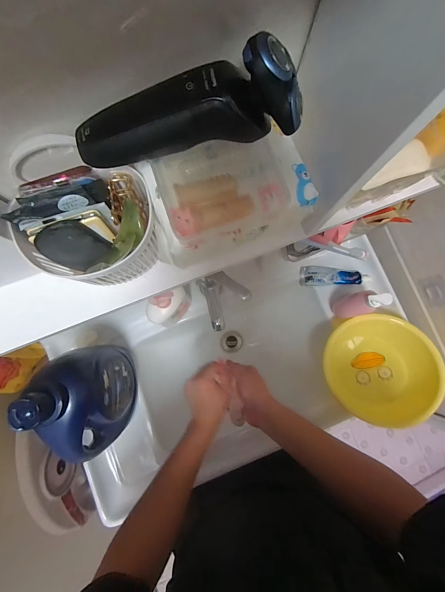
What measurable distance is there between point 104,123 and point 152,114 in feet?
0.112

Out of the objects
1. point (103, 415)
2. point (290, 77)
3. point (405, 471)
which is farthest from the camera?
point (405, 471)

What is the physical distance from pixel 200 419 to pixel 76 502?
19.68 inches

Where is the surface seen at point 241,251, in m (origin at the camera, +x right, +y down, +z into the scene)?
(0.022, -0.052, 0.313)

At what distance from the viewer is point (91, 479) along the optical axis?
56.3 cm

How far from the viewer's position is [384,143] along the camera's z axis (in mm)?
170

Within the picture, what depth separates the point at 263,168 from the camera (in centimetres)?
23.7

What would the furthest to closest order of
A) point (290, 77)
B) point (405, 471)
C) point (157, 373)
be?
point (405, 471)
point (157, 373)
point (290, 77)

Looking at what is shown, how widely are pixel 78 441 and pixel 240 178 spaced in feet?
1.463

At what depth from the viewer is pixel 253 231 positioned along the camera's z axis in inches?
10.78

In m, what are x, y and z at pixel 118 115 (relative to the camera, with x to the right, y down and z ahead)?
(-0.069, -0.120, 0.179)

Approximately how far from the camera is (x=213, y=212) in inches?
9.13

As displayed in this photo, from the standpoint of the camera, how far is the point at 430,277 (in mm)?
565

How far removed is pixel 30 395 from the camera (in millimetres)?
358

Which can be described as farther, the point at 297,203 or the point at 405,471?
the point at 405,471

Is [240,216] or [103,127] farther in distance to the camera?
[240,216]

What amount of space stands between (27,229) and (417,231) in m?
0.656

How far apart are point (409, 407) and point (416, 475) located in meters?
1.055

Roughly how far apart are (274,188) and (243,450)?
1.676ft

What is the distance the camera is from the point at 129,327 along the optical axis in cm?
65.4

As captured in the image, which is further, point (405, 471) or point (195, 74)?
point (405, 471)

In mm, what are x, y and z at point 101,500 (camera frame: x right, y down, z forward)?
(-252, 428, 563)

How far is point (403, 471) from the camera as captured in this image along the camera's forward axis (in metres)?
1.284
